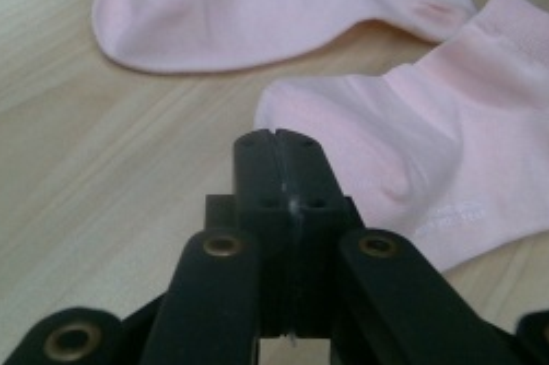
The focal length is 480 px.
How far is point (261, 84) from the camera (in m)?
0.205
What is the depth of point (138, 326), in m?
0.064
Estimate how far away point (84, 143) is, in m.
0.181
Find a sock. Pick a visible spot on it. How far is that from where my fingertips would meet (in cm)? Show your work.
Where the fingertips would meet: at (268, 171), depth ≈ 11.4 cm
Sock: at (495, 145), depth ≈ 18.3 cm
Ahead = object depth - fingertip depth = 18.3 - 11.4 = 6.9 cm
Right of the fingertips ≈ 9.4 cm
Down from the fingertips ≈ -0.5 cm
Total distance = √(ahead² + right² + down²) = √(6.9² + 9.4² + (-0.5)²) = 11.7 cm
